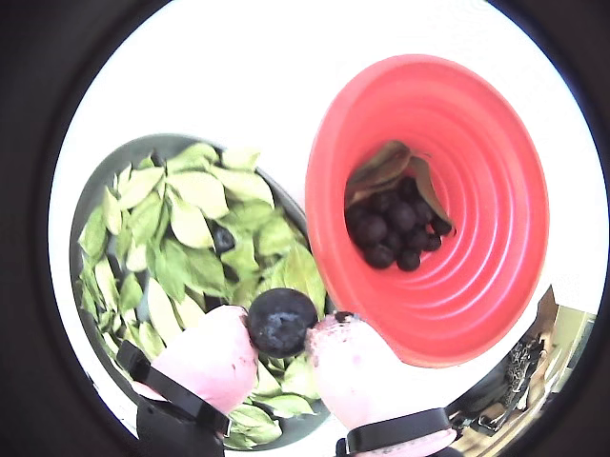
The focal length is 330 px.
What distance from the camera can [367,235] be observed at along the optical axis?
173mm

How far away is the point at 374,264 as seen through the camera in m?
0.175

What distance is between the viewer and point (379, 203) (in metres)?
0.178

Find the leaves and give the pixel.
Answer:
[181, 218]

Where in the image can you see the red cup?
(496, 285)

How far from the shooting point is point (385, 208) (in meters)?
0.177
